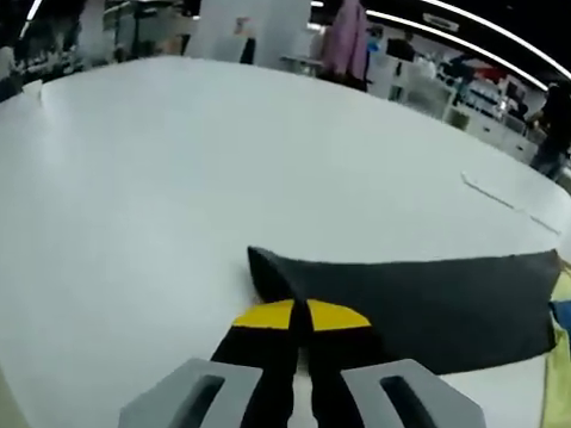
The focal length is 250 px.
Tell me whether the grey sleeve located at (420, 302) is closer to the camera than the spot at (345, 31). Yes
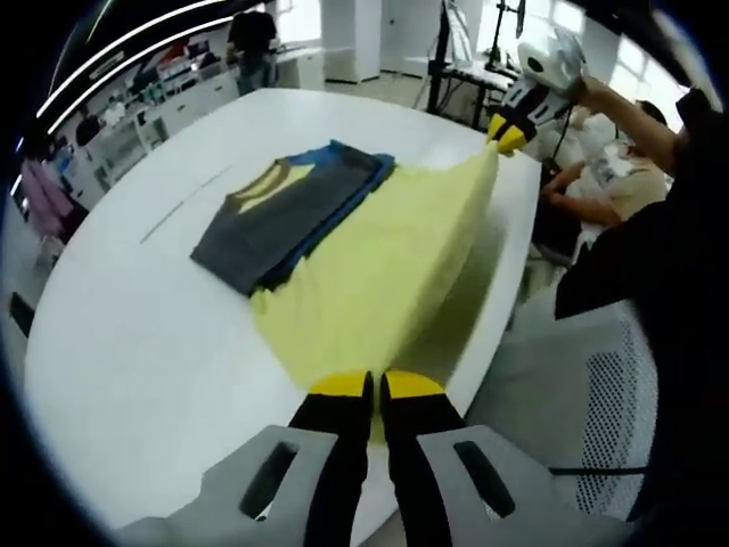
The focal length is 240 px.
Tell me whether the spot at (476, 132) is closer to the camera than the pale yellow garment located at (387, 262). No
